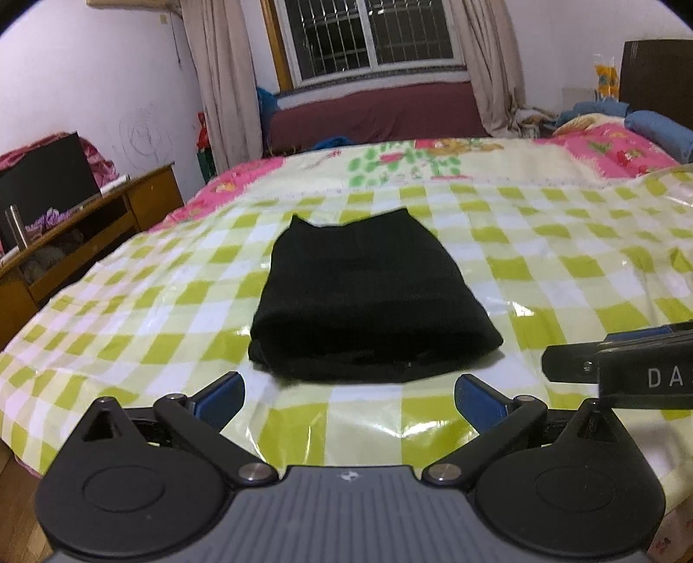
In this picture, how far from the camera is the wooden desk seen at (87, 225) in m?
Around 1.058 meters.

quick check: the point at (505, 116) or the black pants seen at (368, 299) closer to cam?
I'd say the black pants seen at (368, 299).

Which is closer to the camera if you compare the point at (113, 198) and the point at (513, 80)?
the point at (113, 198)

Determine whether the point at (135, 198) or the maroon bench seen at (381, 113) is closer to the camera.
It's the point at (135, 198).

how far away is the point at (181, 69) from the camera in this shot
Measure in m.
Looks like 1.738 meters.

